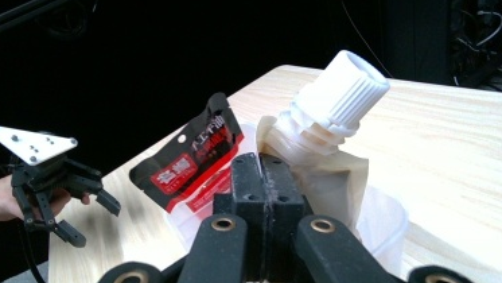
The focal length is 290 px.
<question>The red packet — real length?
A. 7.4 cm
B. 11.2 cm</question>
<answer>B</answer>
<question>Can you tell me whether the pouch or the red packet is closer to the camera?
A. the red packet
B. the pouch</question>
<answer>B</answer>
